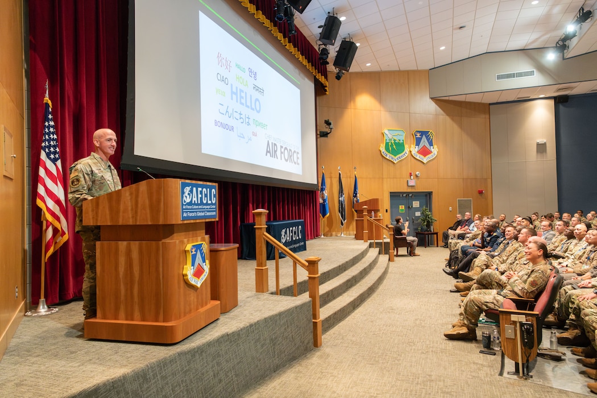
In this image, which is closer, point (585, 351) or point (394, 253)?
point (585, 351)

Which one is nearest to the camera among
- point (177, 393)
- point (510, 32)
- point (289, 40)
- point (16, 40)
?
point (177, 393)

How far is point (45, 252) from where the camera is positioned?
319 centimetres

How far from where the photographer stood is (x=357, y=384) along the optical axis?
2785mm

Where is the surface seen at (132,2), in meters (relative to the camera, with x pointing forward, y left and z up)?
(3.85, 1.65, 1.95)

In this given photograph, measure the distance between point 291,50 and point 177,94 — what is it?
13.9ft

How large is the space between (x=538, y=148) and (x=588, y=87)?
2.22m

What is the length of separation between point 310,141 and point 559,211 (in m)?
9.24

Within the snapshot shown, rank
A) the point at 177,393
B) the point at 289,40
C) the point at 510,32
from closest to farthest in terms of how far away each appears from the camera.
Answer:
the point at 177,393 → the point at 289,40 → the point at 510,32

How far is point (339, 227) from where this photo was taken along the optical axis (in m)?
11.7

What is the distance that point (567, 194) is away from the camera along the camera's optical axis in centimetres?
1266

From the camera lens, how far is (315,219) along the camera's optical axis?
35.4 feet

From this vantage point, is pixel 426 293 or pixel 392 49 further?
pixel 392 49

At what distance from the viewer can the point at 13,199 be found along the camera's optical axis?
267 centimetres

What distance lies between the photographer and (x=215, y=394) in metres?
2.24

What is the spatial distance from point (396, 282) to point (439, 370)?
3883 millimetres

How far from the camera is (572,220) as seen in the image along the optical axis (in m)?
7.31

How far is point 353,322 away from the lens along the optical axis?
14.6 ft

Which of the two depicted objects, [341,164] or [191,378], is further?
[341,164]

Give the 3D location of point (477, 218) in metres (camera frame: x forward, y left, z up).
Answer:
(10.45, -4.84, -0.51)

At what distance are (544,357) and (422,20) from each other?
8.46 meters

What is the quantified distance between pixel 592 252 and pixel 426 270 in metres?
3.58

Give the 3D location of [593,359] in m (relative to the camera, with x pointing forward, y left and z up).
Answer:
(3.00, -2.29, -1.24)
